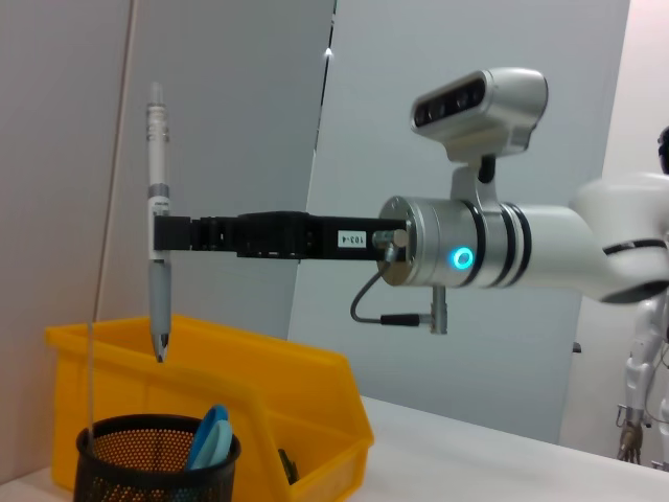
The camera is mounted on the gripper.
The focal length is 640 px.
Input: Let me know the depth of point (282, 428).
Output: 53cm
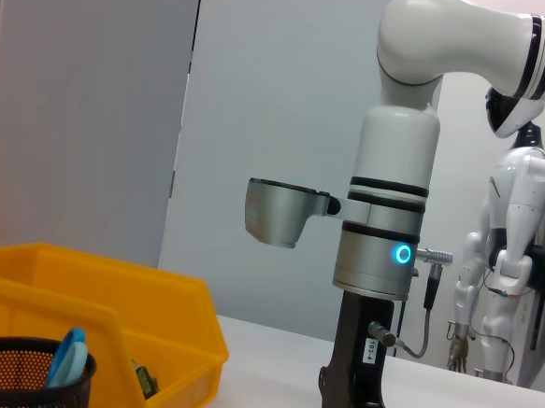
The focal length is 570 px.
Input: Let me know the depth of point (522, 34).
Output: 41cm
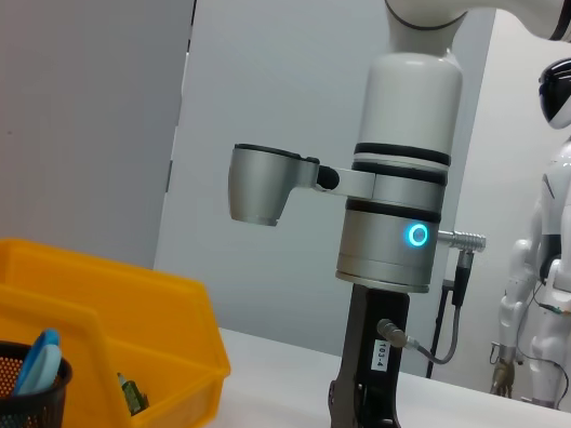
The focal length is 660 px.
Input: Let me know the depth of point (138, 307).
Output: 52cm
